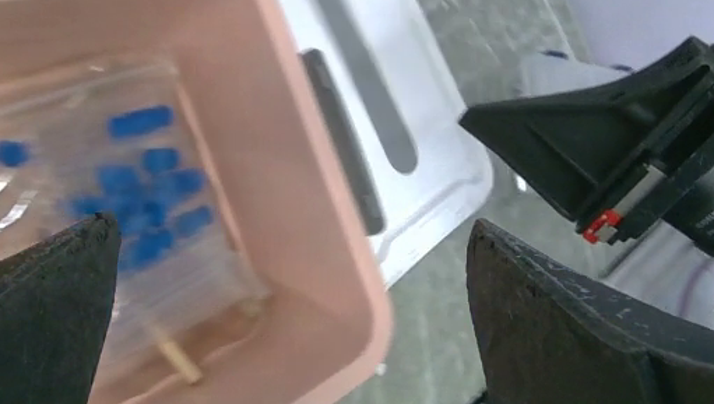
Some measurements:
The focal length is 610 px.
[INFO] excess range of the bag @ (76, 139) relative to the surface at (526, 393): 177 millimetres.
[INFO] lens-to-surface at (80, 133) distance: 288 millimetres.
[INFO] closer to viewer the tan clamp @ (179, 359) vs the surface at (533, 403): The surface at (533, 403).
